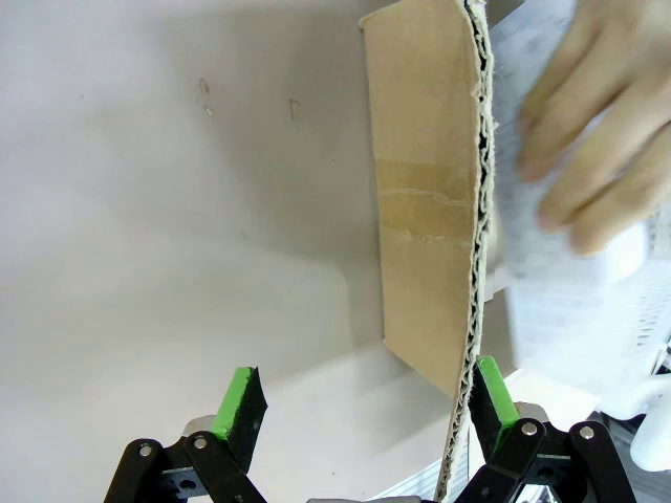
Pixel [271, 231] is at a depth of 24.1 centimeters.
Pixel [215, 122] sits 20.6 centimeters from the camera.
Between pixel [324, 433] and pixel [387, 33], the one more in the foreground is pixel [387, 33].
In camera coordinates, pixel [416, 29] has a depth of 16.5 centimeters.
